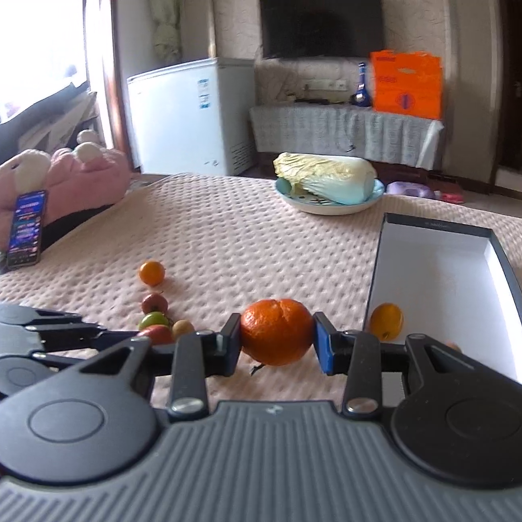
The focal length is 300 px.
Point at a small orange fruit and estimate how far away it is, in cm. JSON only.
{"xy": [276, 330], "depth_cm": 12.2}
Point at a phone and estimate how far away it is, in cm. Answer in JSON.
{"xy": [24, 247], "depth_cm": 40.6}
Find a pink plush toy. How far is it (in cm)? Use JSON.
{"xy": [89, 176], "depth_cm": 51.1}
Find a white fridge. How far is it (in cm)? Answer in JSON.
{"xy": [189, 111], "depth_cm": 178.4}
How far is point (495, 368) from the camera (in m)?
0.21
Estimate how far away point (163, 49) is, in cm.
205.8
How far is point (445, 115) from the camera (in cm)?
166.4
